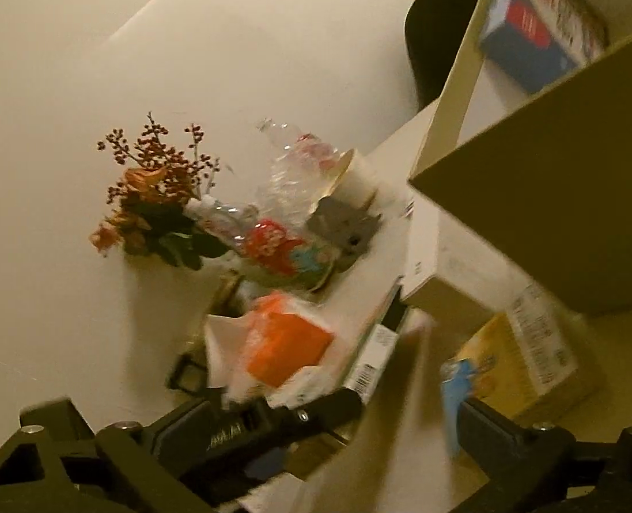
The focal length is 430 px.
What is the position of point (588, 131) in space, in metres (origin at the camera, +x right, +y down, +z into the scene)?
(0.078, -0.038, 0.103)

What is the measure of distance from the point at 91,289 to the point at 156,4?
0.693 meters

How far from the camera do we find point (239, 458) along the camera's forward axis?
0.180m

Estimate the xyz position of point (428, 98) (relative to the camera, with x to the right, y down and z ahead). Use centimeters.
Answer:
(27.4, -40.1, 100.1)

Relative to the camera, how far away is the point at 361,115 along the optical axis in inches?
39.82

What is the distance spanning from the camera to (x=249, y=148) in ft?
2.915

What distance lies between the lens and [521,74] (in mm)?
211

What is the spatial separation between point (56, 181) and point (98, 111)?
0.171 meters

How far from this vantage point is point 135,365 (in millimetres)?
729

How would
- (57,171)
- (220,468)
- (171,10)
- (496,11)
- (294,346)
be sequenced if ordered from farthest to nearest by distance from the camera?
(171,10) > (57,171) > (294,346) > (496,11) > (220,468)

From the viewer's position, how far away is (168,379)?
73.7cm

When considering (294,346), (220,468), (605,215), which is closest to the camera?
(605,215)

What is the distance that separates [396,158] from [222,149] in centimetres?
39.4

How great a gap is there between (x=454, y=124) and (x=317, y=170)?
0.508 m

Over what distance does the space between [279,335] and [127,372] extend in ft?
1.378

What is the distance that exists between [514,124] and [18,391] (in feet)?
2.818

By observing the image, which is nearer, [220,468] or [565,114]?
[565,114]

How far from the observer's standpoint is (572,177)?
12.0 centimetres

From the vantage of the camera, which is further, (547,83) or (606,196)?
(547,83)

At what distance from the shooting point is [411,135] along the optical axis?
63.2 centimetres

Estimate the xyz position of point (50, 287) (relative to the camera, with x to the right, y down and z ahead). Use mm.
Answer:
(-501, 46, 699)

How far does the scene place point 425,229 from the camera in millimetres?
267

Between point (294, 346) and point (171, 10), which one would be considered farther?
point (171, 10)
